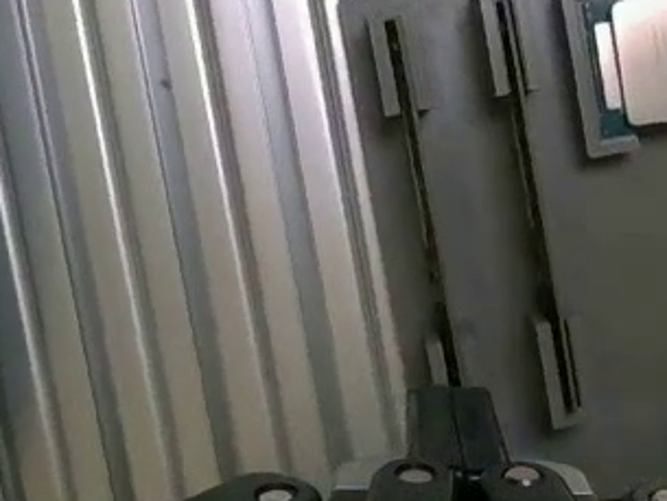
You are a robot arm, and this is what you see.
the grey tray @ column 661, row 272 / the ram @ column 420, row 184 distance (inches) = 4
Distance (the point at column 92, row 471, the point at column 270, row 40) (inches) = 7
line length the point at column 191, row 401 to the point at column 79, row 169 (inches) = 4
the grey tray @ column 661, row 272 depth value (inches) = 12
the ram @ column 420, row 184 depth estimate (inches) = 12
